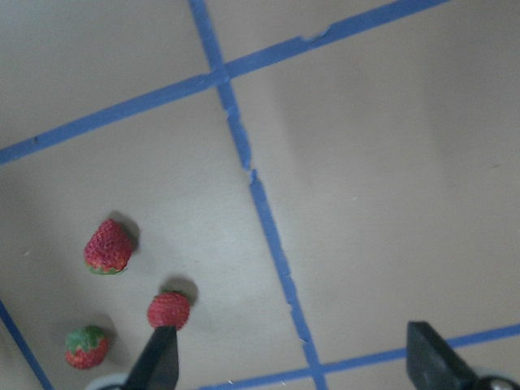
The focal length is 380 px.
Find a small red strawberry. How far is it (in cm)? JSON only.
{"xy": [107, 252], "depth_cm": 25.4}
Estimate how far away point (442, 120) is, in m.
0.235
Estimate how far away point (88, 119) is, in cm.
25.3
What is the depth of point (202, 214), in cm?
26.8
